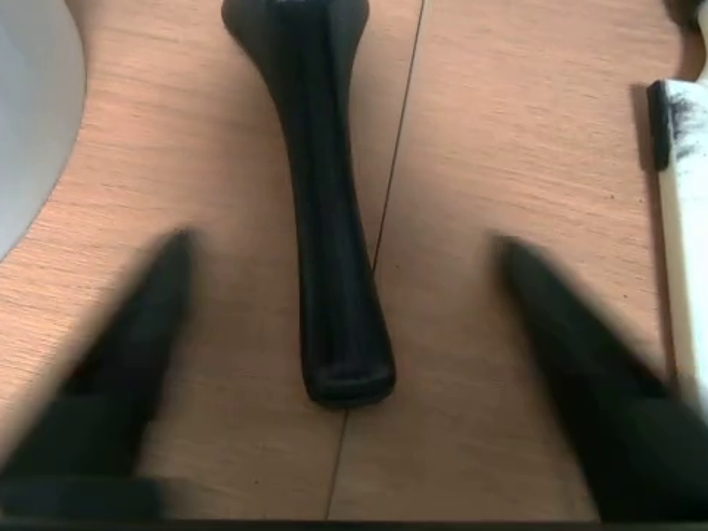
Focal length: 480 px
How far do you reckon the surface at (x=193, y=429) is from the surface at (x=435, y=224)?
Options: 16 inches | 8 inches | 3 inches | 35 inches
3 inches
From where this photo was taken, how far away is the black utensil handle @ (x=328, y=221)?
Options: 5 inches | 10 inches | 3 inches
5 inches
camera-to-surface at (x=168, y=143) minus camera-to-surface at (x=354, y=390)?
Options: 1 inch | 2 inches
1 inch
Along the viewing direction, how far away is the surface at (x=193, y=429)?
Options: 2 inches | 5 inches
5 inches
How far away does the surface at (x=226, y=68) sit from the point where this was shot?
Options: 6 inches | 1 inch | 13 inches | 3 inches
6 inches
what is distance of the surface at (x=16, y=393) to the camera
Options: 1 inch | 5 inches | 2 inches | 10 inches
5 inches
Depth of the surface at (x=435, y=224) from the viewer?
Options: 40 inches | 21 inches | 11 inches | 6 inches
6 inches
